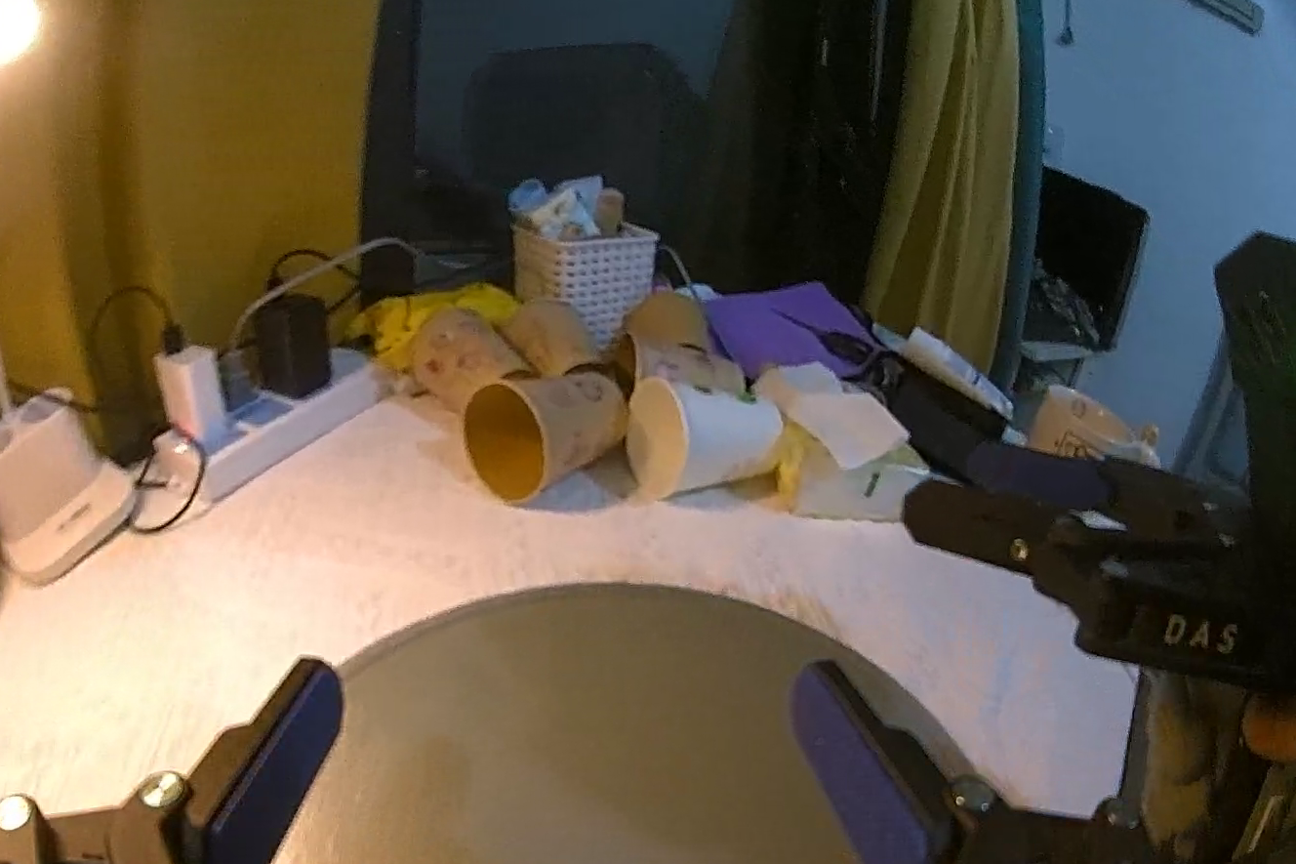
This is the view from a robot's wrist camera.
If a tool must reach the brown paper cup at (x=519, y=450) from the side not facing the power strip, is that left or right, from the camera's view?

Right.

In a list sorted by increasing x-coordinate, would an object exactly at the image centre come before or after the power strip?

After.

